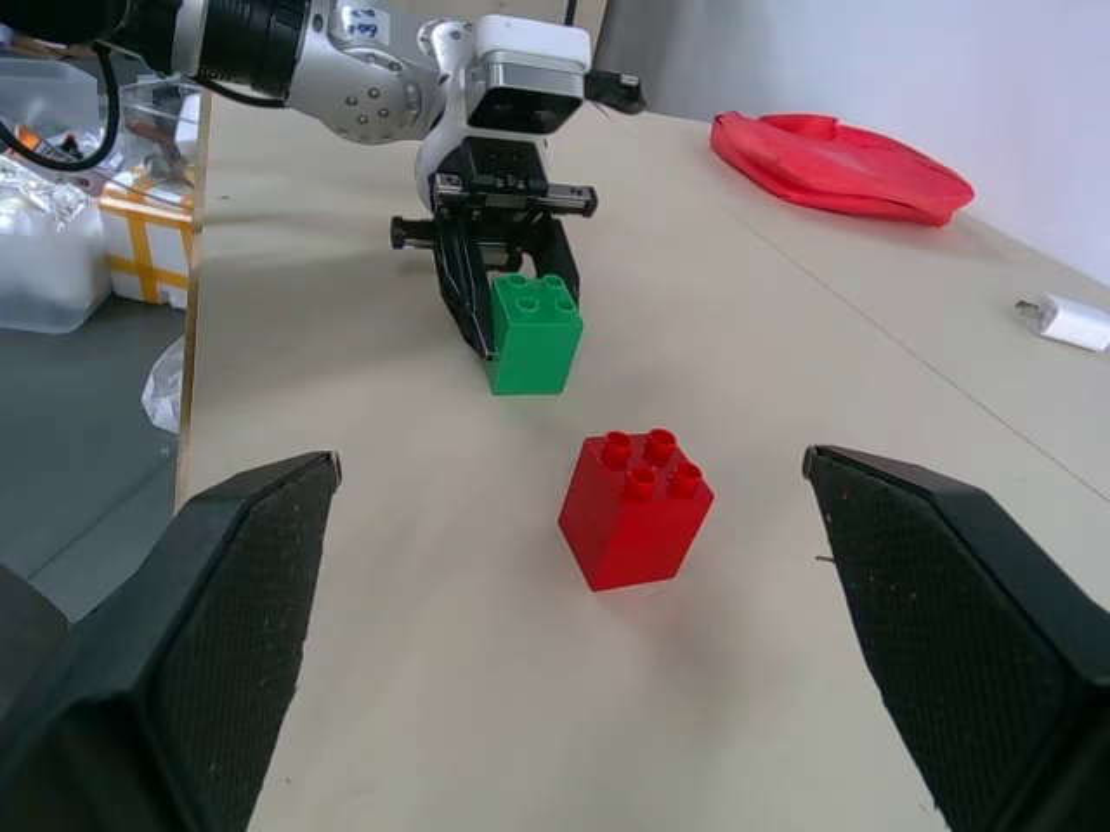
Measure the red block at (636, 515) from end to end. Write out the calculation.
Real size: about 4.8 cm
Edges: (623, 433), (648, 580)
Size in the image = sqrt((648 - 623)^2 + (580 - 433)^2) = 149 px
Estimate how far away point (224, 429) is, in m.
0.234
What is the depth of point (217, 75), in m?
0.311
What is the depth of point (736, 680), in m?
0.196
